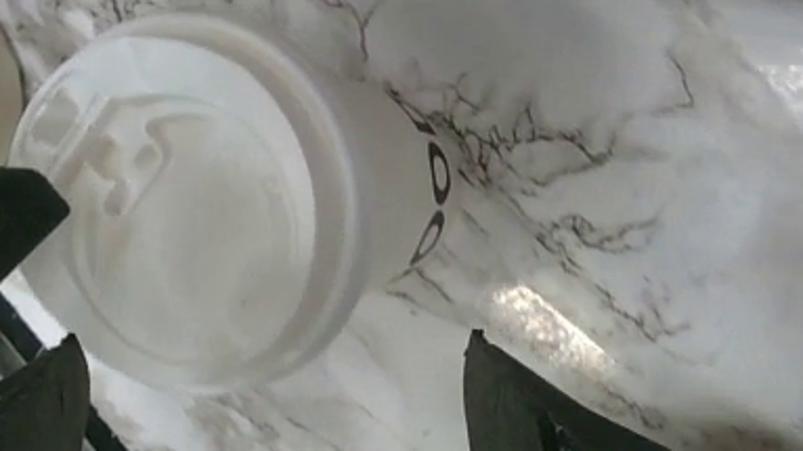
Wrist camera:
1. how far left-right is the lid near (179, 261) relative to the hand
Measure in cm.
left: 2.2
